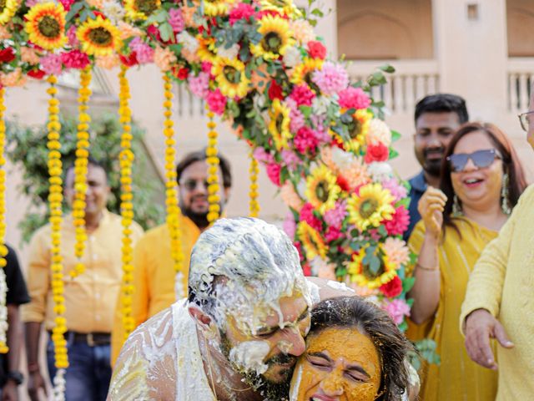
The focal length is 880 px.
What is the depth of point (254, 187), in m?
4.176
